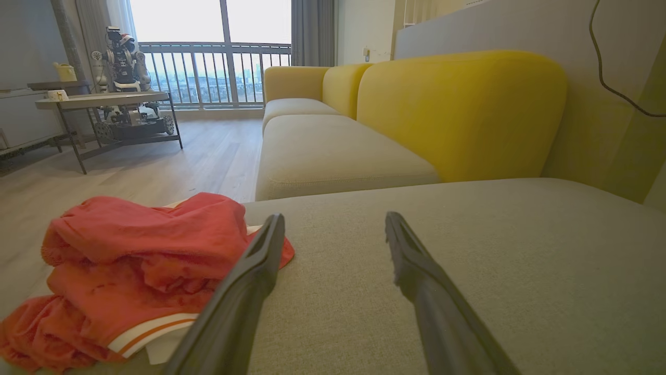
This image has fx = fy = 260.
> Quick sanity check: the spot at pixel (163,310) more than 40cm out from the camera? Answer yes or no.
no
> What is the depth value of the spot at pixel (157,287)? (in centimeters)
22.0cm
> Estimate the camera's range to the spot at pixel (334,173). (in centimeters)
71.9cm
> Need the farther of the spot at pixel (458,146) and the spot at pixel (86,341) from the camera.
the spot at pixel (458,146)
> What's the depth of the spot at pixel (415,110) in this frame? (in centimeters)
99.3cm
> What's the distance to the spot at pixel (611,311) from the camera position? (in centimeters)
26.1cm
